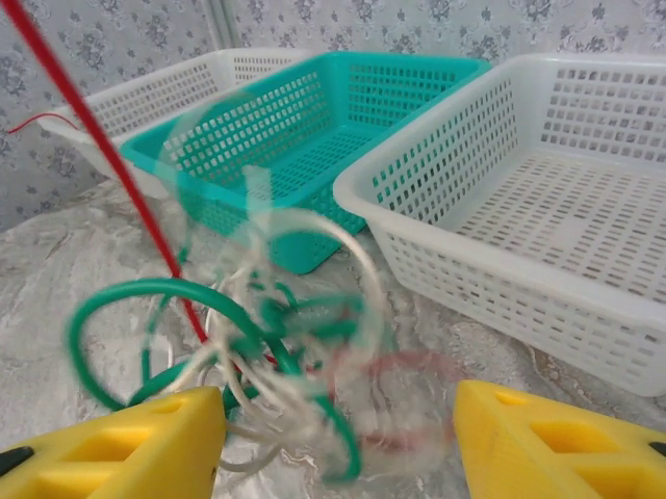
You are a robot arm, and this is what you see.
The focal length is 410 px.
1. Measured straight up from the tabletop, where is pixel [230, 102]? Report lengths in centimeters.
About 9.9 cm
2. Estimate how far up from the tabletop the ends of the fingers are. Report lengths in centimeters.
About 16.7 cm
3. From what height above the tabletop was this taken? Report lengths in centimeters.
About 25.3 cm
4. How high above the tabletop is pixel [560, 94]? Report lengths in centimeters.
About 6.9 cm
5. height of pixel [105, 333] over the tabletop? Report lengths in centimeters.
About 0.0 cm
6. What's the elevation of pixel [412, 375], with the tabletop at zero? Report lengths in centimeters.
About 0.0 cm
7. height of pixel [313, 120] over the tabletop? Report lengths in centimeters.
About 3.1 cm
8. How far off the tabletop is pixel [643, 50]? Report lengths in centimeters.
About 10.9 cm
